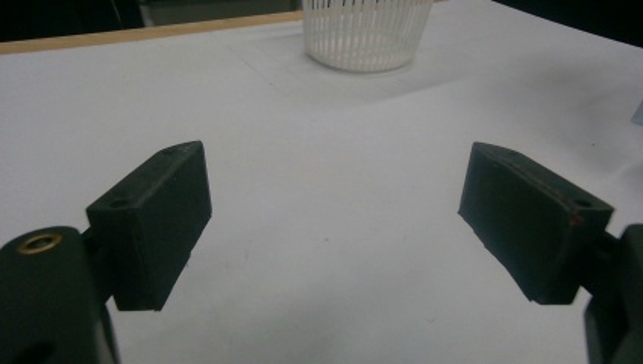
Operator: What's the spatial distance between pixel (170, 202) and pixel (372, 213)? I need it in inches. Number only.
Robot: 5.1
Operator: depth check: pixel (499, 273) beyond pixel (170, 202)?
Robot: yes
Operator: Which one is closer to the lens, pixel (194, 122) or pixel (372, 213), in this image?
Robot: pixel (372, 213)
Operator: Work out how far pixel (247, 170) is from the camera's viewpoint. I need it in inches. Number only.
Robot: 8.3
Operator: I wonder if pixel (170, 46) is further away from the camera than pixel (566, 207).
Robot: yes
